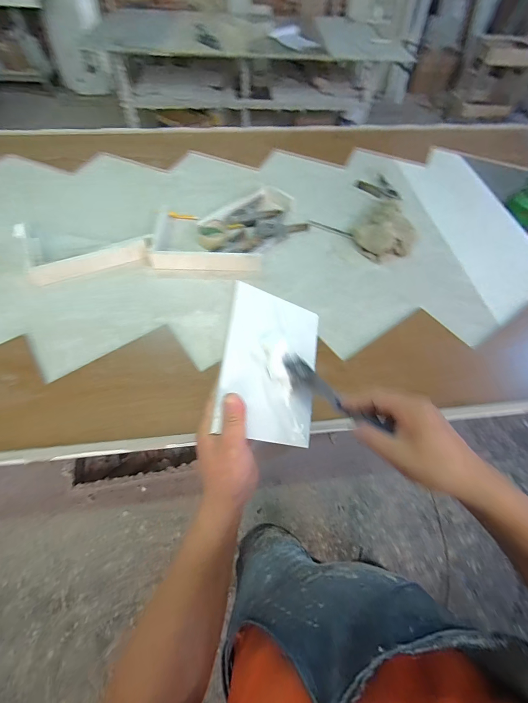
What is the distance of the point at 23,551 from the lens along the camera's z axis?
4.189 feet

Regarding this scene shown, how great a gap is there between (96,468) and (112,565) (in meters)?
0.39

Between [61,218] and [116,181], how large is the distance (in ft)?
0.75

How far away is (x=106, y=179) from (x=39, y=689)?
177.9cm

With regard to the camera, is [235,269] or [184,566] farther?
[235,269]

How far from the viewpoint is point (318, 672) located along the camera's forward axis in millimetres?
241

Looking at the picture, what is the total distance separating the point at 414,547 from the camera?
51.80 inches

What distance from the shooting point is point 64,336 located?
70.6cm

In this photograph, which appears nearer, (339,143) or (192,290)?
(192,290)

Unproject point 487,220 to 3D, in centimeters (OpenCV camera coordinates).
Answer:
(73.2, -43.1, 99.2)

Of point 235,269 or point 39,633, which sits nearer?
point 235,269

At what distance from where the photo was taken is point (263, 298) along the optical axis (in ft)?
1.30

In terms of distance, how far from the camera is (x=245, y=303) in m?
0.38

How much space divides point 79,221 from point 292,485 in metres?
1.32

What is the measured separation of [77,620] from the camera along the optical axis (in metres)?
1.16

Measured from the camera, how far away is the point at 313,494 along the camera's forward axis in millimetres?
1387

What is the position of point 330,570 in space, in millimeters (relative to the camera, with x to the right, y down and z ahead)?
(89, 296, 409)

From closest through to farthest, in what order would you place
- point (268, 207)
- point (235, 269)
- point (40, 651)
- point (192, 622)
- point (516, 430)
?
1. point (192, 622)
2. point (235, 269)
3. point (268, 207)
4. point (40, 651)
5. point (516, 430)

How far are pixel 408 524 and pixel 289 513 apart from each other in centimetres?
53.8

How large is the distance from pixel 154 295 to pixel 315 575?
0.70m

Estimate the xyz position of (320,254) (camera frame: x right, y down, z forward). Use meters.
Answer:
(0.170, -0.291, 0.908)

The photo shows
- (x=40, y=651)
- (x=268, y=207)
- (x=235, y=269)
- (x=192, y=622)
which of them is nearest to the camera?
(x=192, y=622)

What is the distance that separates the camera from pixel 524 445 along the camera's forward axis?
1.59 meters
